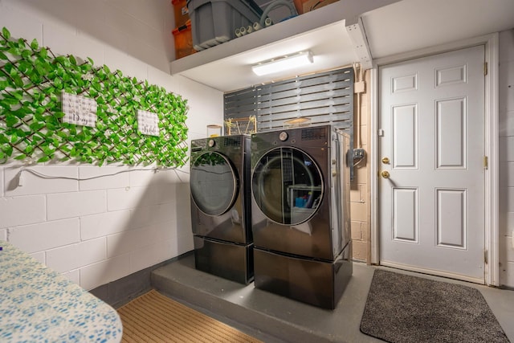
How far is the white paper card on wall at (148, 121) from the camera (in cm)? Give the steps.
Opposite edges: (148, 111), (148, 135)
True span ≈ 23.3 cm
Span in the image = 135 − 111 = 24 px
Focal length ≈ 230 px
Distance from the camera = focal length × true span ÷ span in the image = 230 × 23.3 ÷ 24 = 223.3 cm
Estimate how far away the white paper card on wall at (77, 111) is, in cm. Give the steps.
Opposite edges: (61, 109), (97, 109)
True span ≈ 26.6 cm
Span in the image = 97 − 61 = 36 px
Distance from the camera = focal length × true span ÷ span in the image = 230 × 26.6 ÷ 36 = 169.9 cm
